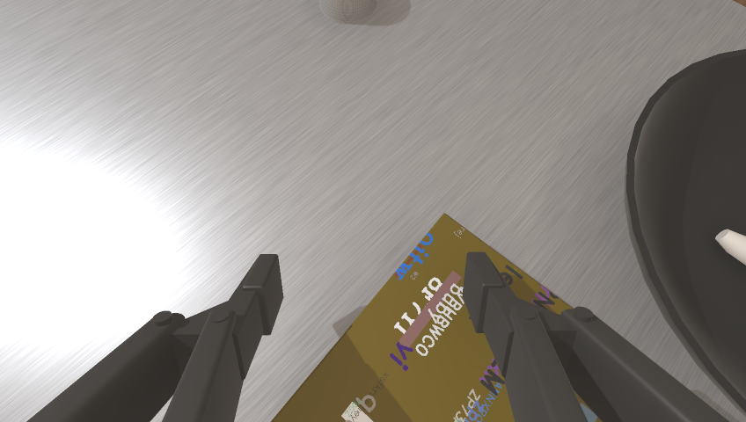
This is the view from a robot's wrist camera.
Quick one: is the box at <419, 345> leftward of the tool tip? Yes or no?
No.
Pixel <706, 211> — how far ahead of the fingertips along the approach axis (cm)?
About 4.9 cm.
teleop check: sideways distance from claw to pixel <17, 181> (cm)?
Left by 17.1 cm.
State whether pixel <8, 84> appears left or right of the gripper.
Left.
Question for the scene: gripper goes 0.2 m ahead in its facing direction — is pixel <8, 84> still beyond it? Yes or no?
No.
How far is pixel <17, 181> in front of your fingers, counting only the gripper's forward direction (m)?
About 0.057 m.
